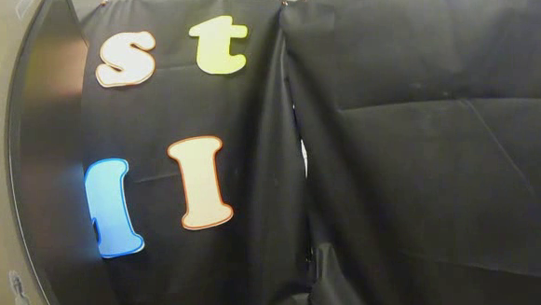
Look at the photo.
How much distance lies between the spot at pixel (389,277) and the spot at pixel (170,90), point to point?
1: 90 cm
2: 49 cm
1
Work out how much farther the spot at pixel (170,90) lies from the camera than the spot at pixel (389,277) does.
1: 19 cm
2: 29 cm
2
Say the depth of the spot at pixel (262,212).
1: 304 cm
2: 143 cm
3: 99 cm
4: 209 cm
3
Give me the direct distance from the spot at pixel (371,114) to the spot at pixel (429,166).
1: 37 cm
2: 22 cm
2
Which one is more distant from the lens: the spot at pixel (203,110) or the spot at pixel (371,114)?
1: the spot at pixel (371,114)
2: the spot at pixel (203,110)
2
